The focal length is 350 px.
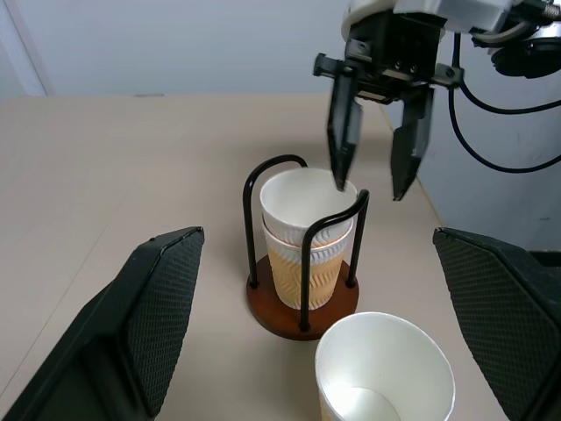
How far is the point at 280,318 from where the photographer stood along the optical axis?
29.6 cm

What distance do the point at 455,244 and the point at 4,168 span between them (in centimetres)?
61.2

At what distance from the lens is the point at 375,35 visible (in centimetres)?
19.9

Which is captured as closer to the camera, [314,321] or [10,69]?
[314,321]

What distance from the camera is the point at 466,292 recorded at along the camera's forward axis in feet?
0.281

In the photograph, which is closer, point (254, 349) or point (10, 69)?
point (254, 349)

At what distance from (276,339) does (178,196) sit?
0.750 feet

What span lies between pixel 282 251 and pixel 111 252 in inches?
8.39

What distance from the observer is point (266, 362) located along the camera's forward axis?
27.5 centimetres

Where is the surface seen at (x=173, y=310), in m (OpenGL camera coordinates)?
(-0.025, -0.023, -0.079)

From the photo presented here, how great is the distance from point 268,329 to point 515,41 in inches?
12.06

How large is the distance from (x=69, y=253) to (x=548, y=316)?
411mm

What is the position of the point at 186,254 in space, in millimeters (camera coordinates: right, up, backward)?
(-25, -11, -90)

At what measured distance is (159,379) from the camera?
2.83 inches

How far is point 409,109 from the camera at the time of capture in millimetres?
230

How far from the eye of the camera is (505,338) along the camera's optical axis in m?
0.070

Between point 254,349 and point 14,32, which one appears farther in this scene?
point 14,32

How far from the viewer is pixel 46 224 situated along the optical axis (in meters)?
0.402

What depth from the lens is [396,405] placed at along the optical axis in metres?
0.244

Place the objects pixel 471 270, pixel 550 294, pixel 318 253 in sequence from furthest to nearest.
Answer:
pixel 318 253 > pixel 471 270 > pixel 550 294

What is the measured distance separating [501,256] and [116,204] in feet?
1.419

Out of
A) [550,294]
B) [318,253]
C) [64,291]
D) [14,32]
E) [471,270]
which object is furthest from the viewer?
[14,32]

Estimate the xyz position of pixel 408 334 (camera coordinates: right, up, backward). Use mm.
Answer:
(75, -73, -203)
